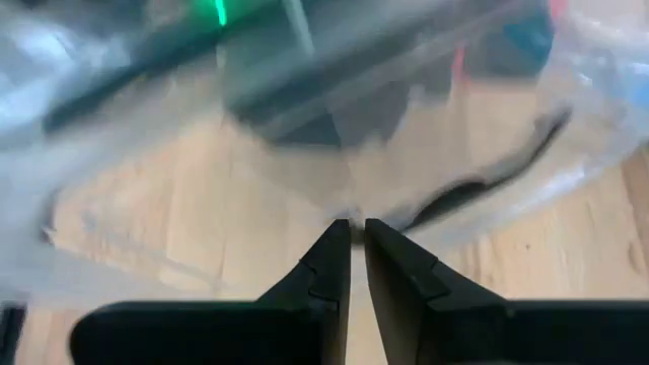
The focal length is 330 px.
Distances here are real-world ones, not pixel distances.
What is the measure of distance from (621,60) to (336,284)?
300mm

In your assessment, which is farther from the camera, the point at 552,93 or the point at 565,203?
the point at 552,93

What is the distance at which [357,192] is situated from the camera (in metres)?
0.234

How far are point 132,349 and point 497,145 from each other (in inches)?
9.75

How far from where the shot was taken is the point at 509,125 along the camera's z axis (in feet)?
0.773

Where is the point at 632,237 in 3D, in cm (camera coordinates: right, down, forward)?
(19.3, 3.5, 20.4)

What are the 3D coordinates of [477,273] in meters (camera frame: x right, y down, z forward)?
(0.098, 0.058, 0.208)

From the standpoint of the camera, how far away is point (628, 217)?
0.681 ft

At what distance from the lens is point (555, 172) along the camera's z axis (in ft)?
0.726

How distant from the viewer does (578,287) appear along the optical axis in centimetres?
19.9

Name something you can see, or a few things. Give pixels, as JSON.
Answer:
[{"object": "clear sheet", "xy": [407, 91]}]

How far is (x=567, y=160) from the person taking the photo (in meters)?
0.223

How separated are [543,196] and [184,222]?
0.826 feet

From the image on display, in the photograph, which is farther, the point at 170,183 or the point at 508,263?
the point at 170,183

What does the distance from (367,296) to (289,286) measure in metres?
0.162

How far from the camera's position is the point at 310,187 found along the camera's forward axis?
240mm

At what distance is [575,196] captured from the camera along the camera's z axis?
215mm
